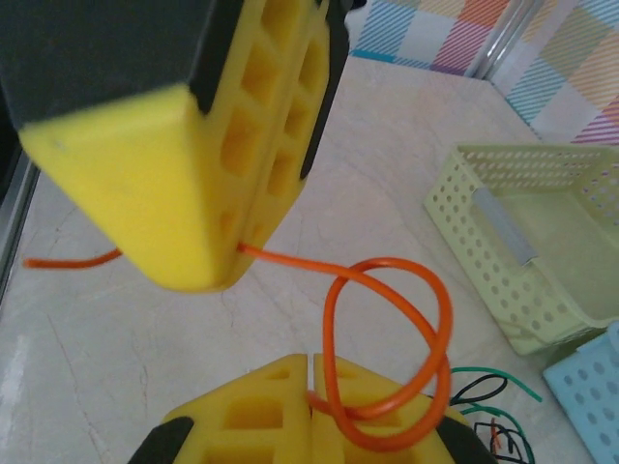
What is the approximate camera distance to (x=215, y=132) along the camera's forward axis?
0.058m

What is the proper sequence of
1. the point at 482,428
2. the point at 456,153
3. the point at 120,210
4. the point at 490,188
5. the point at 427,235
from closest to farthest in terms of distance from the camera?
1. the point at 120,210
2. the point at 482,428
3. the point at 456,153
4. the point at 427,235
5. the point at 490,188

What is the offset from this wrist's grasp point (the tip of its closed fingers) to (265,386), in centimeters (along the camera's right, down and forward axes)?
(-0.9, -0.5, -1.8)

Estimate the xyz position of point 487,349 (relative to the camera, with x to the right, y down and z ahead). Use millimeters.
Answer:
(164, 104, 338)

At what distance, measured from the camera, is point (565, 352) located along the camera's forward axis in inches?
14.07

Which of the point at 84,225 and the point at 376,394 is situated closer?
the point at 376,394

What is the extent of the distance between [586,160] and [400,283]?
34.1 cm

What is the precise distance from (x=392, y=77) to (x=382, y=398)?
0.653 m

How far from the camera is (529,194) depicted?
0.511 metres

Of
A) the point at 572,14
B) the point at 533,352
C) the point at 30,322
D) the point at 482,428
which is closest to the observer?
the point at 30,322

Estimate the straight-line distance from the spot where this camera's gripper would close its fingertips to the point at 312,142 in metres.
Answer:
0.057

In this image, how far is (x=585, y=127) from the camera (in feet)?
1.983

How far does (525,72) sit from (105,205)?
83.8 cm

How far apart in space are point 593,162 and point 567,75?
0.226 meters

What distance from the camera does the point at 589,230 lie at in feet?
1.638

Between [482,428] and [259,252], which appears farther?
[482,428]

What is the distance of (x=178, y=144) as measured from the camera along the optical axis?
54mm

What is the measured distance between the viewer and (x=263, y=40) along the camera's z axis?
0.063 metres

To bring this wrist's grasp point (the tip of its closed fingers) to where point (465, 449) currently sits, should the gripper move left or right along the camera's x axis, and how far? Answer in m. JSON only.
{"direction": "right", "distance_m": 0.022}

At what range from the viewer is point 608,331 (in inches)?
10.72

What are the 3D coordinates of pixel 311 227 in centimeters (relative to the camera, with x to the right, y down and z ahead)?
(0.7, -0.6, 37.5)

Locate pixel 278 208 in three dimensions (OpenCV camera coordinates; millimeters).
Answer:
(-6, -6, 87)

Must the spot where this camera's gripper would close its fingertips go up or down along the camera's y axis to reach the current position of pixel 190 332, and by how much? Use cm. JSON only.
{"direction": "down", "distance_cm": 3.7}

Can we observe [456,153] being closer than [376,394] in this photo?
No

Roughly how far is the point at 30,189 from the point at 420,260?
1.182 ft

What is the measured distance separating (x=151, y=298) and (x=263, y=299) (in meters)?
0.086

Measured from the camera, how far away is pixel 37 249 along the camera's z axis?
11.18 inches
